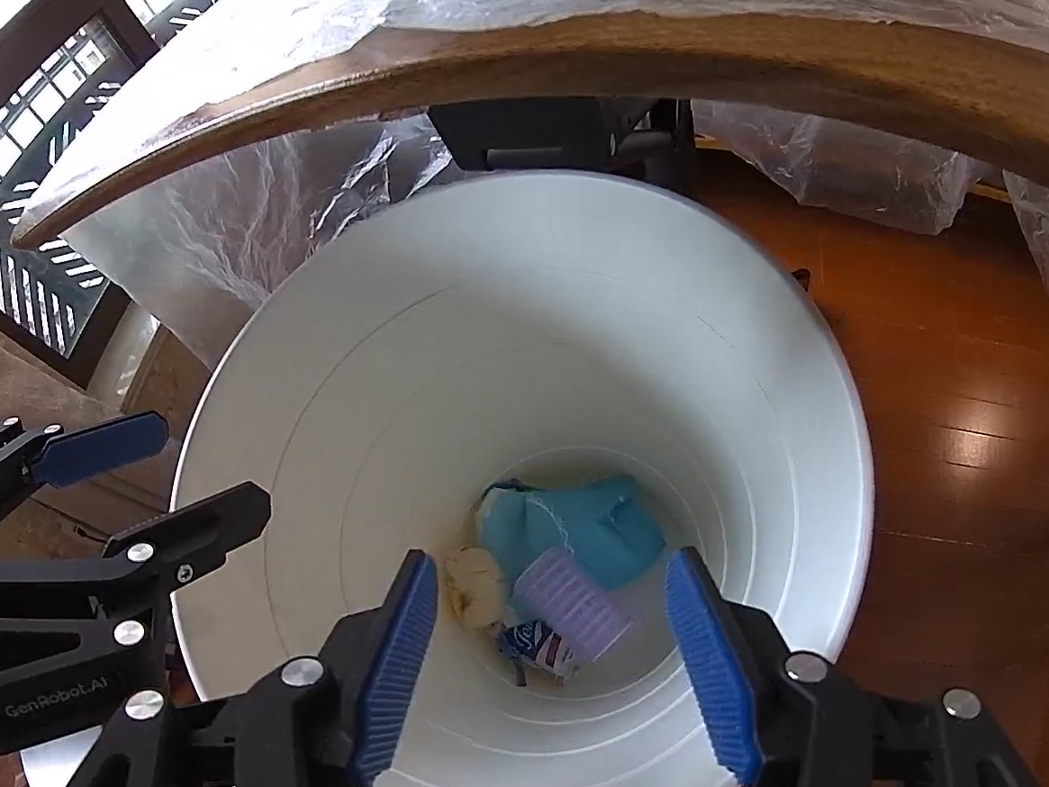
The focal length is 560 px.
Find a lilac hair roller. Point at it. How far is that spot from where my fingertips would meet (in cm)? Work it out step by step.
Where the fingertips would meet: pixel (559, 584), depth ≈ 12.9 cm
Lilac hair roller: pixel (572, 610), depth ≈ 36.4 cm
Ahead = object depth − fingertip depth = 36.4 − 12.9 = 23.5 cm
Right of the fingertips ≈ 1.1 cm
Down from the fingertips ≈ 8.5 cm
Distance = √(ahead² + right² + down²) = √(23.5² + 1.1² + 8.5²) = 25.0 cm
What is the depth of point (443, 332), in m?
0.296
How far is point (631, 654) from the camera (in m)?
0.355
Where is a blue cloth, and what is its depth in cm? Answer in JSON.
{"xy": [591, 529], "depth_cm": 37.2}
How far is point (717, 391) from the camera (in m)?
0.254
